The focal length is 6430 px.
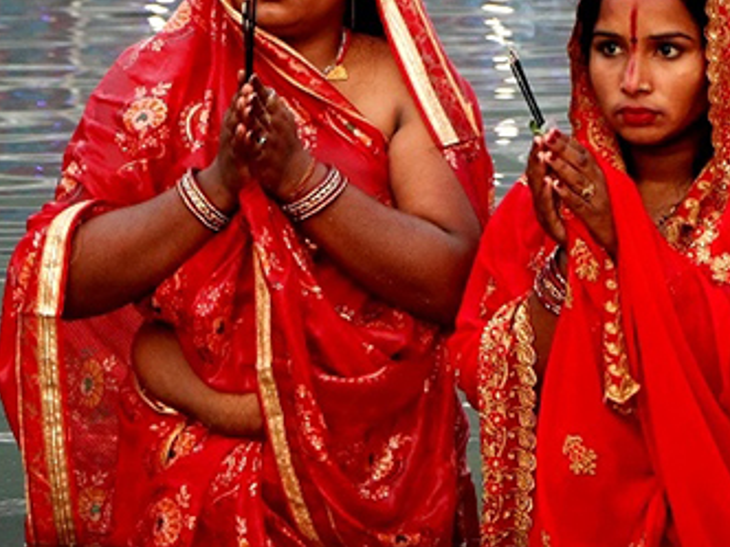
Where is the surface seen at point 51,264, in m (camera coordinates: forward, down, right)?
(9.83, -0.01, -0.48)

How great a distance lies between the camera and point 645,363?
9163 millimetres

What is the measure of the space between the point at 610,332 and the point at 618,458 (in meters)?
0.23

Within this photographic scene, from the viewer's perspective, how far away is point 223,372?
9864 millimetres

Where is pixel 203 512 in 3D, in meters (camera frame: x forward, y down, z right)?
(9.91, 0.37, -0.25)

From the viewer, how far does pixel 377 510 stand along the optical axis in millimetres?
9839

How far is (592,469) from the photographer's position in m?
9.40

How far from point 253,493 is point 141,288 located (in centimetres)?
36

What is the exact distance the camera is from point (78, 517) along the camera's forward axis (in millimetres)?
10218

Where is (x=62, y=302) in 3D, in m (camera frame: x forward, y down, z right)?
(9.85, 0.04, -0.46)

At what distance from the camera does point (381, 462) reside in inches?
389

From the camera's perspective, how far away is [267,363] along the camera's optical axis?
9648 millimetres

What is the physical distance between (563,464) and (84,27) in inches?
550

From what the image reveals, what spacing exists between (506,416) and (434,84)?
0.55m

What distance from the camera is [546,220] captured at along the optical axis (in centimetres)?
928

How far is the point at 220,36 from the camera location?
9838 millimetres

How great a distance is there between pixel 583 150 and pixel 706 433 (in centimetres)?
44
